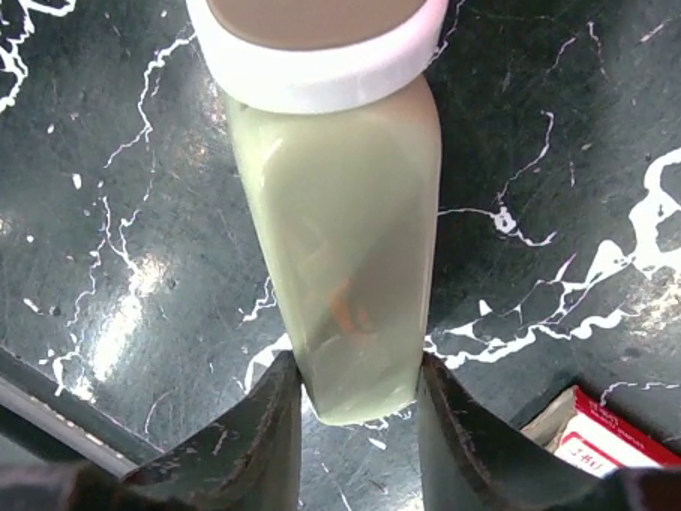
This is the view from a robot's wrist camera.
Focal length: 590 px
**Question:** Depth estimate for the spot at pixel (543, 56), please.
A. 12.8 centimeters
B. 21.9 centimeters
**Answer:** A

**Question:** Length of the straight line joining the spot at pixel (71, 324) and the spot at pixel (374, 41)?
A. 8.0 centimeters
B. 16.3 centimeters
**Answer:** B

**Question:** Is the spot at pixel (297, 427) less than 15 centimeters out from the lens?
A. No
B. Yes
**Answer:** B

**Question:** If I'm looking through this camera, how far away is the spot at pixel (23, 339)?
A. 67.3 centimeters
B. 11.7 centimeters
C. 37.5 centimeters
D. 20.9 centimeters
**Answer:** D

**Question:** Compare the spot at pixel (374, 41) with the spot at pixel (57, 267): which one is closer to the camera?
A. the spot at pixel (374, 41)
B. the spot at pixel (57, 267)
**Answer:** A

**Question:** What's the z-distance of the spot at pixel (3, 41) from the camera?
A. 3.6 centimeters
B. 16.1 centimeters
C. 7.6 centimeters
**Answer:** B

